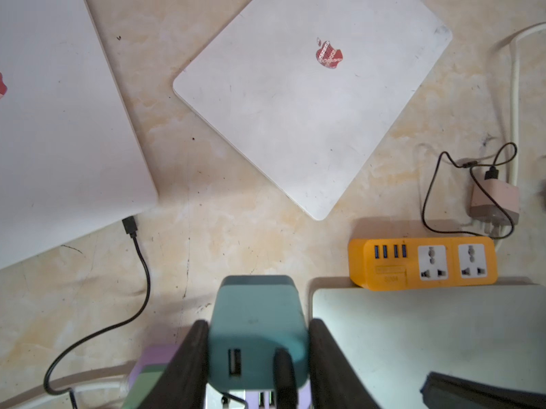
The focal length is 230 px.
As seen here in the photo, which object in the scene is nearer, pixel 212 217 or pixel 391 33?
pixel 212 217

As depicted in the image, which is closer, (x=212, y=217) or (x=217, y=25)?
(x=212, y=217)

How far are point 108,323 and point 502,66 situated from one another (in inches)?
22.97

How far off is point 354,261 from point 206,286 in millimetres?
160

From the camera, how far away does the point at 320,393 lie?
0.07 meters

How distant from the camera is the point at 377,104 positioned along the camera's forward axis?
0.928 feet

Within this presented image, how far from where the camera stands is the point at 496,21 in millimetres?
360

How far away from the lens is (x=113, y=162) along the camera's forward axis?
212 millimetres

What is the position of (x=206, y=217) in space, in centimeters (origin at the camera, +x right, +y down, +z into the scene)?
(-7.2, 1.3, 24.0)

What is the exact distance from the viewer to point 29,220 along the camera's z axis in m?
0.19

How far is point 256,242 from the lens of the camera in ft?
0.82

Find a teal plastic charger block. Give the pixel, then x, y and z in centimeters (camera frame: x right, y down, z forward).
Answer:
(255,308), at (-0.8, 4.3, 10.1)

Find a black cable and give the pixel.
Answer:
[283, 375]

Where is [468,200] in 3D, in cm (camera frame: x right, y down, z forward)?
(24.9, -0.5, 31.7)

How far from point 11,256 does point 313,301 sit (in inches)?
11.19

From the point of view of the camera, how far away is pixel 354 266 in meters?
0.26

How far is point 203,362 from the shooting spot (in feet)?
0.26

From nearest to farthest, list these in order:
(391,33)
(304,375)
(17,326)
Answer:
(304,375) → (17,326) → (391,33)

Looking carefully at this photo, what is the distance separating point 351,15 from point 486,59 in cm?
21.5
